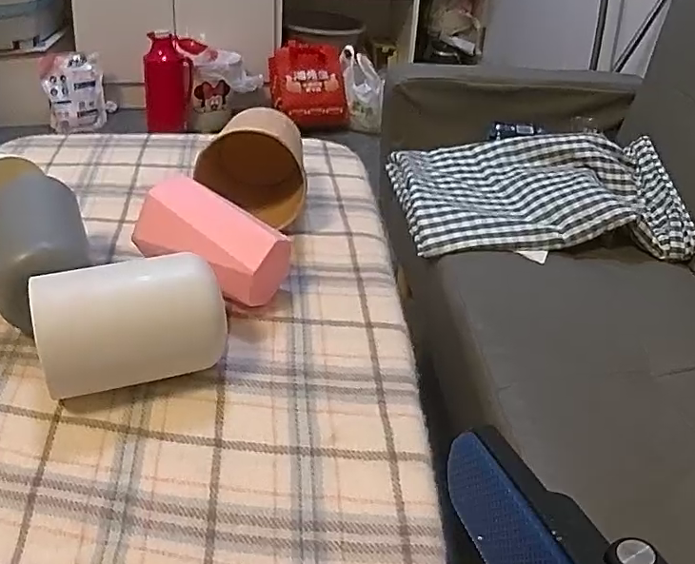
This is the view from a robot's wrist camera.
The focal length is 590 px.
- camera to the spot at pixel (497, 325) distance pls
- 73 centimeters
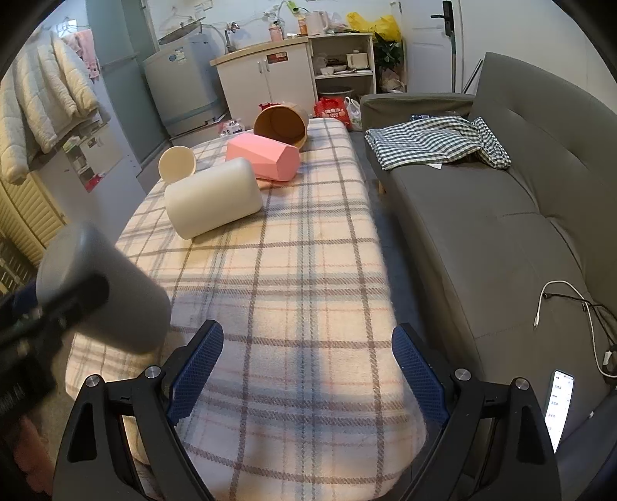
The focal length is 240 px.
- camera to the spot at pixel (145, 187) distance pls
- 136 centimeters
